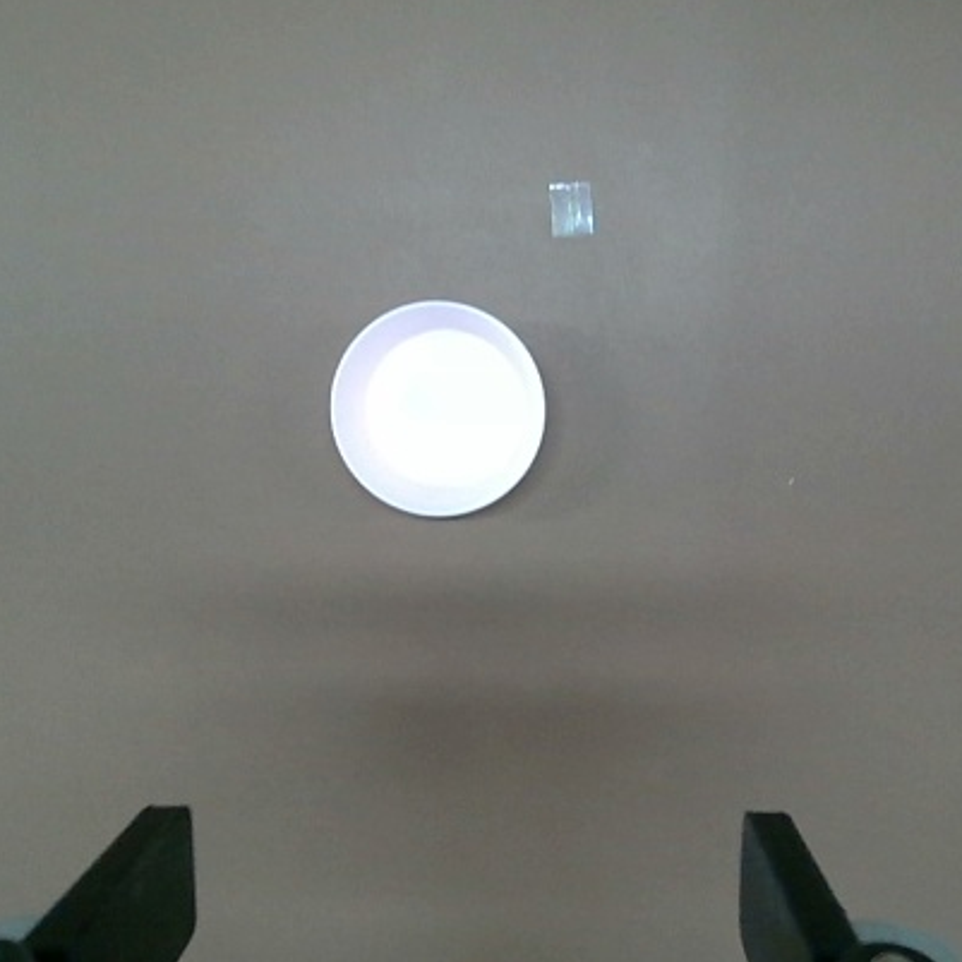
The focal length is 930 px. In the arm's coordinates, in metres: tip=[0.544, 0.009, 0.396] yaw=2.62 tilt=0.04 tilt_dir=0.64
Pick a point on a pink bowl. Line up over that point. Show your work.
Pink bowl: pixel (440, 406)
Where the gripper would land: (525, 497)
Offset right in the picture: about -0.049 m
Offset up in the picture: about 0.056 m
Picture right, in the arm's axes = (cos(yaw), sin(yaw)) = (cos(2.62), sin(2.62)) = (-0.867, 0.498)
Picture up, in the arm's axes = (-sin(yaw), cos(yaw)) = (-0.498, -0.867)
Move = offset right * picture right + offset up * picture up = -0.049 * (-0.867, 0.498) + 0.056 * (-0.498, -0.867) = (0.015, -0.073) m
Target = tip + move = (0.544, 0.009) + (0.015, -0.073) = (0.559, -0.064) m
Distance to move = sqrt(0.015^2 + (-0.073)^2) = 0.075 m
Already lined up (within 0.02 m)? 0.075 >= 0.02, so no
